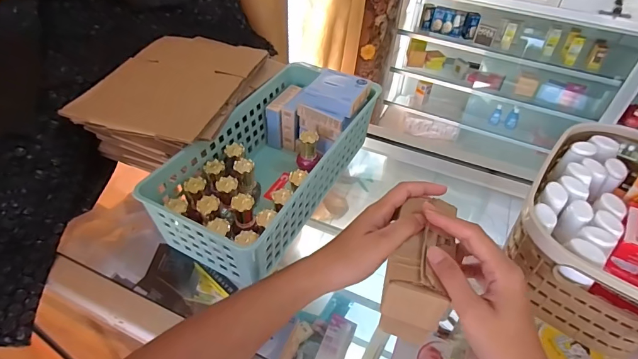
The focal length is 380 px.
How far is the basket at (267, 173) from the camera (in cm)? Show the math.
Opposite edges: (175, 249), (380, 87)
Physical size ≈ 30.6 cm
Size in pixels = √((380 - 175)² + (249 - 87)²) = 261 px
Depth = focal length · physical size / size in pixels = 380 · 30.6 / 261 = 44.6 cm
